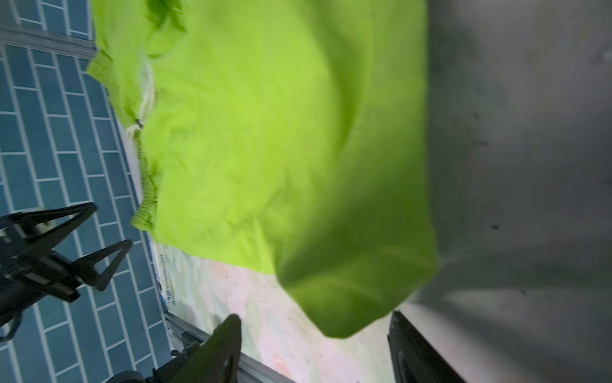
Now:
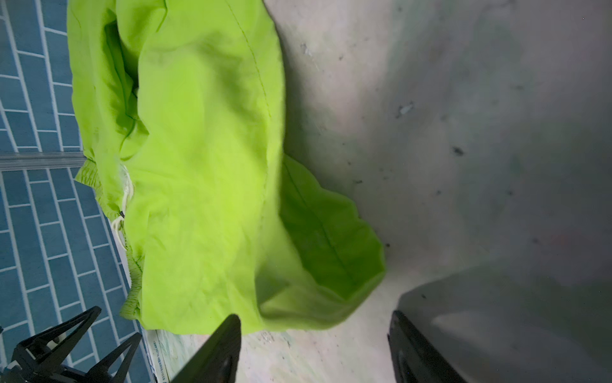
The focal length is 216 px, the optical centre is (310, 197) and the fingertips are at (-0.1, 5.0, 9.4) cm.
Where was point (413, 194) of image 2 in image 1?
[568, 175]
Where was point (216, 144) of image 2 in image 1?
[278, 60]
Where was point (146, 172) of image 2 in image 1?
[175, 79]
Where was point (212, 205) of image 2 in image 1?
[253, 134]
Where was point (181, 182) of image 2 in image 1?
[217, 99]
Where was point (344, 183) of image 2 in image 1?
[457, 141]
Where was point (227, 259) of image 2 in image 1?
[260, 198]
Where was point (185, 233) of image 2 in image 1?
[214, 159]
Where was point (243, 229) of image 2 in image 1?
[286, 171]
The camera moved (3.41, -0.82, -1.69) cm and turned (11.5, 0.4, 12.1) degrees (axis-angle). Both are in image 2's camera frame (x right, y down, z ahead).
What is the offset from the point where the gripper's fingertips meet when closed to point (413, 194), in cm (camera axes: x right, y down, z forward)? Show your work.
Same point in image 1: (568, 175)
Lens distortion: small
Corrected for the turn = (568, 175) rotated by (-11.5, -0.4, -12.1) degrees = (553, 166)
Disparity in x = 553 - 413 = 140 px
Pixels from centre = 553 - 310 = 243 px
Depth = (focal length * move right - pixels from centre * move ahead) / disparity = (216 * 3.41 - 243 * (-1.69)) / 140 = (736.56 - (-410.67)) / 140 = 1147.23 / 140 = 8.2 cm
Right of the camera = (x - centre x) * depth / focal length = (413 - 310) * 8.2 / 216 = 3.9 cm
Down from the camera = (y - centre y) * depth / focal length = (194 - 197) * 8.2 / 216 = -0.1 cm
Offset = (right, down, depth) - fingertips = (3.9, -0.1, 8.2) - (-0.1, 5.0, 9.4) = (4.0, -5.1, -1.2) cm
Between the fingers? no
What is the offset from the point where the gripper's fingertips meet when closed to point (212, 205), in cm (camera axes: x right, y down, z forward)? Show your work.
Same point in image 1: (253, 134)
Lens distortion: small
Corrected for the turn = (253, 134) rotated by (-11.5, -0.4, -12.1) degrees = (246, 192)
Disparity in x = 246 - 212 = 34 px
Pixels from centre = 246 - 310 = -64 px
Depth = (focal length * move right - pixels from centre * move ahead) / disparity = (216 * 3.41 - (-64) * (-1.69)) / 34 = (736.56 - 108.16) / 34 = 628.4 / 34 = 18.5 cm
Right of the camera = (x - centre x) * depth / focal length = (212 - 310) * 18.5 / 216 = -8.4 cm
Down from the camera = (y - centre y) * depth / focal length = (205 - 197) * 18.5 / 216 = 0.7 cm
Offset = (right, down, depth) - fingertips = (-8.4, 0.7, 18.5) - (-0.1, 5.0, 9.4) = (-8.3, -4.3, 9.1) cm
Between the fingers? no
